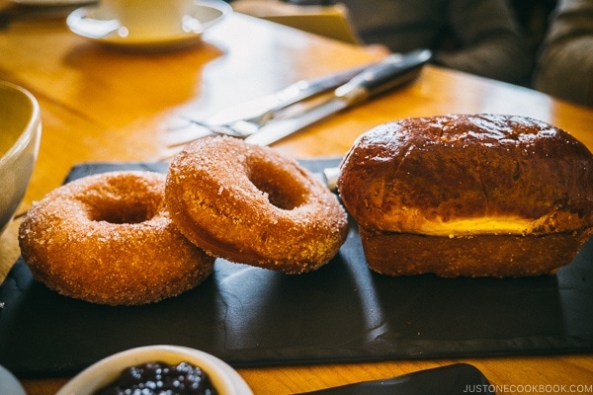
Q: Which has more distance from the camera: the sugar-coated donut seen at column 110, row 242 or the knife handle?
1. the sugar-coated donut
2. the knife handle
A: 2
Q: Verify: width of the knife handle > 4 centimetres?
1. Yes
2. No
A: 2
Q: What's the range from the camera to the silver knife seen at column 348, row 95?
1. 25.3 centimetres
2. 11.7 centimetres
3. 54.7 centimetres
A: 3
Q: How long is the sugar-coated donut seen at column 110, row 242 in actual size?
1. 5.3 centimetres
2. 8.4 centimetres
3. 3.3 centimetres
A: 2
